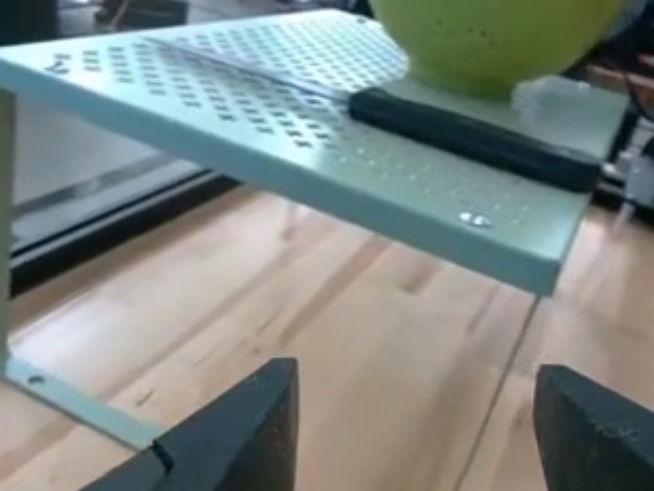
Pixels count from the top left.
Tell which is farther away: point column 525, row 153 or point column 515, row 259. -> point column 525, row 153
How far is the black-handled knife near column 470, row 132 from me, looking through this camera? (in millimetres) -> 272 mm
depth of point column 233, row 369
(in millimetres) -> 364 mm
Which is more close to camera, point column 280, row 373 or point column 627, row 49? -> point column 280, row 373
